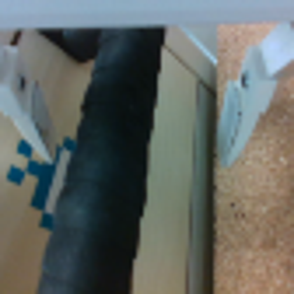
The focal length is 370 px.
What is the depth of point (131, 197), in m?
0.13
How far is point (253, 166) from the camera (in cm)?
27.8
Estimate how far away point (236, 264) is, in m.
0.25
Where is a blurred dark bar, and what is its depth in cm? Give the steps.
Pixel: (113, 159)
Edge pixels: (72, 157), (145, 166)
Apparent span = sqrt((145 - 72)^2 + (166 - 157)^2) = 74 px
Actual span: about 2.7 cm
Depth = focal length * actual span / apparent span = 370 * 2.7 / 74 = 13.5 cm
